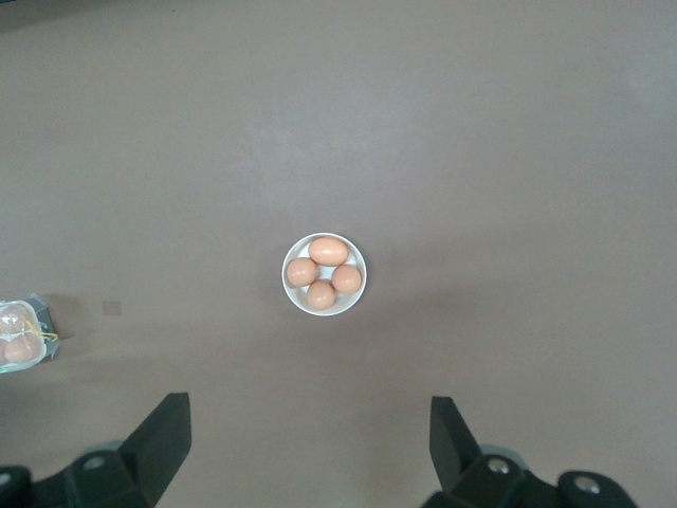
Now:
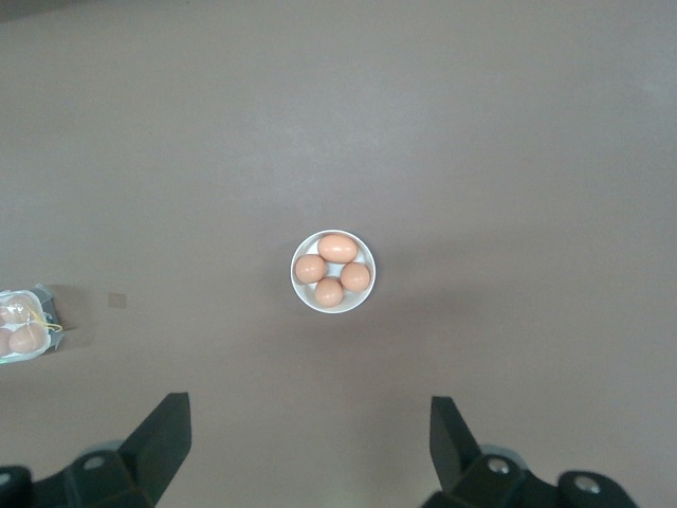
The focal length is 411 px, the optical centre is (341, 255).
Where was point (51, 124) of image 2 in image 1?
[42, 135]
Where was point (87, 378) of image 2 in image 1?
[84, 386]
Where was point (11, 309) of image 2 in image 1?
[5, 319]
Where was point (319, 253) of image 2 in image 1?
[310, 256]
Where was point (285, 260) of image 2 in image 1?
[276, 264]
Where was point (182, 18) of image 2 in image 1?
[169, 27]
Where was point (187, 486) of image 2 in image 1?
[186, 492]
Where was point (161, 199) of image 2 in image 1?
[152, 206]
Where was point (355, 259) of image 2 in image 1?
[347, 261]
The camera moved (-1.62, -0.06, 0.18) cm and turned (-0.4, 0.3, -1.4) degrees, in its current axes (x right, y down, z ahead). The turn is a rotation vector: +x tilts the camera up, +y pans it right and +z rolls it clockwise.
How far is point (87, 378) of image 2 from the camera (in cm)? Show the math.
In image 1: (84, 386)
Lens distortion: small
Without the rotation = (84, 386) rotated by (0.4, -0.3, 1.4) degrees = (78, 377)
Disparity in x = 78 − 87 = -9 px, too small to triangulate
Estimated depth ≈ 65.5 cm
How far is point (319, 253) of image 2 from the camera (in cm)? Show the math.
In image 1: (310, 256)
Lens distortion: small
Without the rotation = (310, 256) rotated by (0.4, -0.3, 1.4) degrees = (308, 252)
Disparity in x = 308 − 319 = -11 px
Pixels from centre = 308 − 341 = -33 px
Depth = (focal length × move right − pixels from centre × move ahead) / disparity = (411 × (-1.62) − (-33) × 0.18) / (-11) = (-665.82 − (-5.94)) / (-11) = -659.88 / (-11) = 60.0 cm
